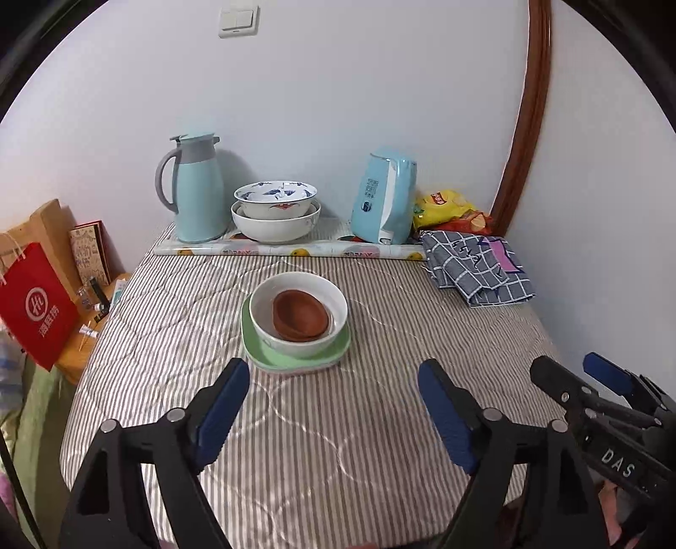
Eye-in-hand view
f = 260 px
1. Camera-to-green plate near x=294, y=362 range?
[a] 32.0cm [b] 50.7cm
a
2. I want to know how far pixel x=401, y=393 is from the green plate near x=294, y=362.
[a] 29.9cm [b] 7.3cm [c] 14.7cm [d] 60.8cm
c
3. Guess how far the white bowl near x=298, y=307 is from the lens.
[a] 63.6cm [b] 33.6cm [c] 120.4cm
b
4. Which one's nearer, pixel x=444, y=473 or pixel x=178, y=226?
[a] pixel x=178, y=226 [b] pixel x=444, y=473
b
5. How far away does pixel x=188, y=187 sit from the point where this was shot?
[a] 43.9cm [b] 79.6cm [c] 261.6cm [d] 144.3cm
a
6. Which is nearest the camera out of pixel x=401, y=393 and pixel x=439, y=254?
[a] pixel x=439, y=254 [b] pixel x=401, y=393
b
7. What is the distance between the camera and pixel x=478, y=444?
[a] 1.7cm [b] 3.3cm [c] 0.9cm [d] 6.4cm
d
